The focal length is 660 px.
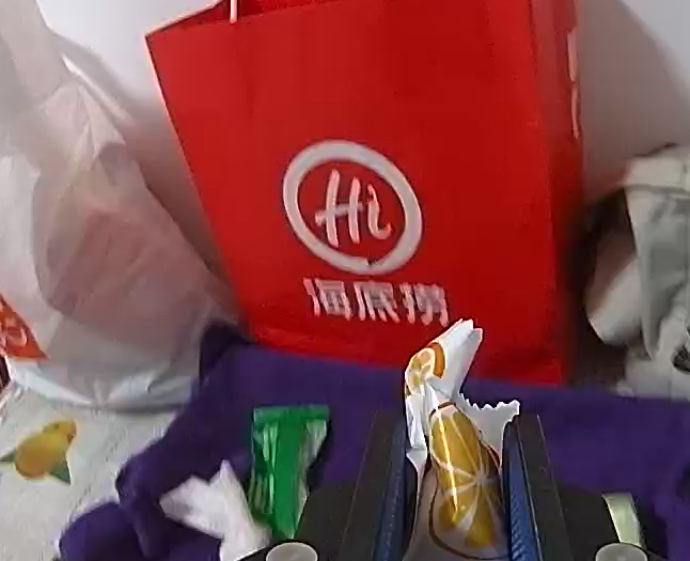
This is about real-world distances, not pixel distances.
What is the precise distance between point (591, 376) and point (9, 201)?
401 mm

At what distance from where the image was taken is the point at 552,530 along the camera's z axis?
82 mm

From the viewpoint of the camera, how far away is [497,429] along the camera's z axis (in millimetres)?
116

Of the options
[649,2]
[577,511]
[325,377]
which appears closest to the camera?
[577,511]

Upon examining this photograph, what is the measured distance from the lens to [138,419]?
50.1 cm

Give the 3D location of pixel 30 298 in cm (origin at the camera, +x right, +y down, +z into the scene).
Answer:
(-21.4, 1.3, 40.9)

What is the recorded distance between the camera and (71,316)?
0.421 m

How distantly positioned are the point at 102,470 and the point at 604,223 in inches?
15.86

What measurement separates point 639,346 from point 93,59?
501 millimetres

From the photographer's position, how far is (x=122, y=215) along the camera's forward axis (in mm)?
449

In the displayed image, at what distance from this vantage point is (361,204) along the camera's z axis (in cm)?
36.8

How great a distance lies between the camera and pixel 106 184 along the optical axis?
44.8 centimetres

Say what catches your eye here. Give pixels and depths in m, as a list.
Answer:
- red bag (379, 158): 0.347 m
- orange-print snack packet (460, 500): 0.104 m

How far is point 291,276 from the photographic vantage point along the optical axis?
1.401 feet

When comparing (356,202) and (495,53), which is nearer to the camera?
(495,53)

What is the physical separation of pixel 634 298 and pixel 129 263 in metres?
0.336

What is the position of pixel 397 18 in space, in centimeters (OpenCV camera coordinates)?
(2.3, -12.6, 30.0)

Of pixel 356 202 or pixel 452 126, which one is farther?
pixel 356 202
